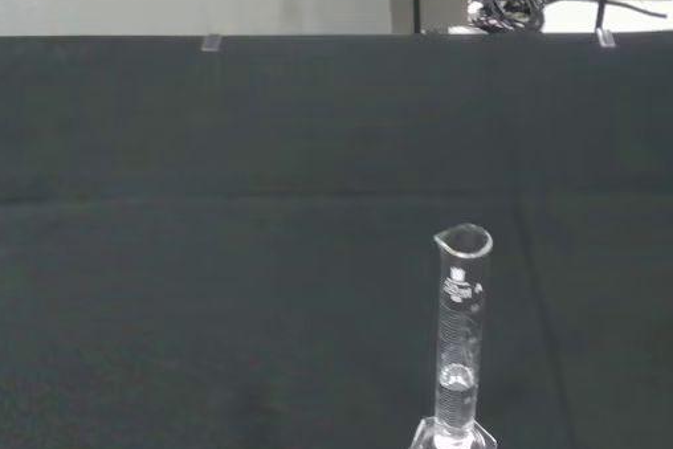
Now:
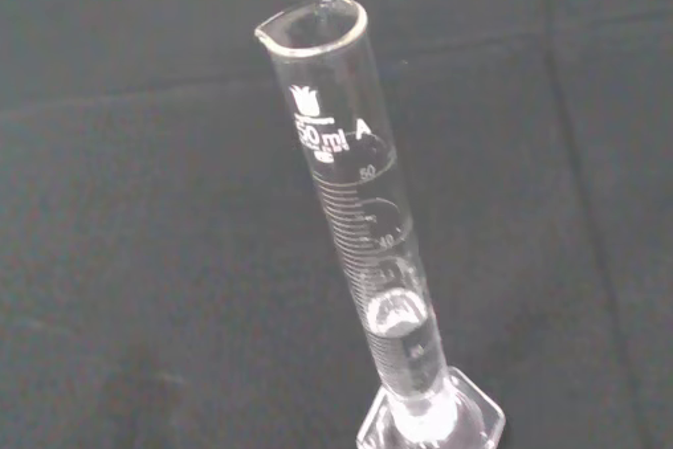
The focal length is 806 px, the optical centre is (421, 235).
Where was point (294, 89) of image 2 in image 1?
[453, 268]
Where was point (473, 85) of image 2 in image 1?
[468, 221]
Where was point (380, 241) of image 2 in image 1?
[469, 341]
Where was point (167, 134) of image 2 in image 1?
[248, 229]
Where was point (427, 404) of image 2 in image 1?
[463, 432]
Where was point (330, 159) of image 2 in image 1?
[459, 300]
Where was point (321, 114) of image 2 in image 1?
[463, 280]
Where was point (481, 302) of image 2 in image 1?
[479, 374]
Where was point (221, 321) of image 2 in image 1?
[306, 370]
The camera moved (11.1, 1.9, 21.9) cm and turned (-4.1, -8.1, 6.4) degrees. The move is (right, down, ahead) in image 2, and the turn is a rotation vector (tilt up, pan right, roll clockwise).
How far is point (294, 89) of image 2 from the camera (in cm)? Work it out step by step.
Match in image 1: (453, 268)
Lens distortion: small
With the camera's turn undone = (453, 268) rotated by (4.1, 8.1, -6.4) degrees = (569, 200)
Parallax in x = 569 - 294 = 275 px
Pixels from centre = 569 - 421 = 148 px
Depth = (focal length × move right - pixels from centre × move ahead) / parallax = (806 × 11.1 - 148 × 21.9) / 275 = (8946.6 - 3241.2) / 275 = 5705.4 / 275 = 20.7 cm
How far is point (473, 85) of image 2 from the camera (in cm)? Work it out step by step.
Match in image 1: (468, 221)
Lens distortion: small
With the camera's turn undone = (468, 221) rotated by (4.1, 8.1, -6.4) degrees = (579, 151)
Parallax in x = 579 - 473 = 106 px
Pixels from centre = 579 - 421 = 158 px
Depth = (focal length × move right - pixels from centre × move ahead) / parallax = (806 × 11.1 - 158 × 21.9) / 106 = (8946.6 - 3460.2) / 106 = 5486.4 / 106 = 51.8 cm
